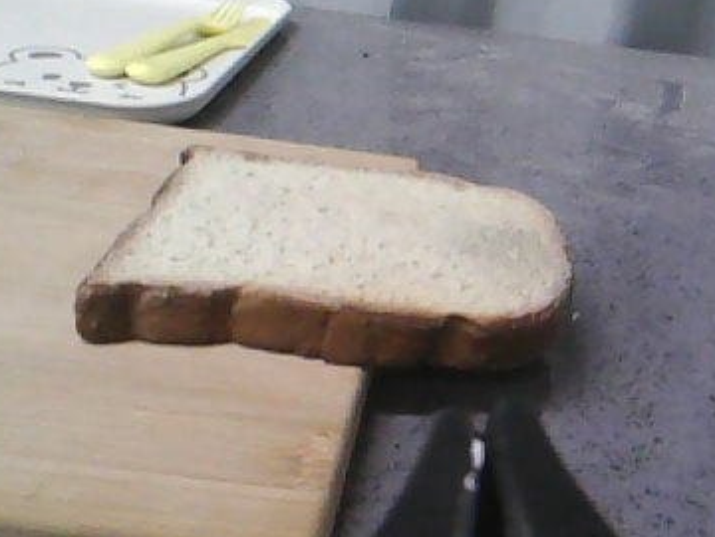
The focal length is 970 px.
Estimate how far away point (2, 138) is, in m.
0.39
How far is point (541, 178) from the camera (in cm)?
47.6
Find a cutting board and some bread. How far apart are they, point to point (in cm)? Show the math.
Cutting board: pixel (18, 448), depth: about 22.6 cm
Bread: pixel (342, 265), depth: about 29.0 cm
Difference in the image plane: about 7.5 cm
Depth difference = 29.0 - 22.6 = 6.4 cm
Straight-line distance = sqrt(difference in the image plane^2 + depth difference^2) = sqrt(7.5^2 + 6.4^2) = 9.9 cm
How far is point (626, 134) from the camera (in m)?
0.56
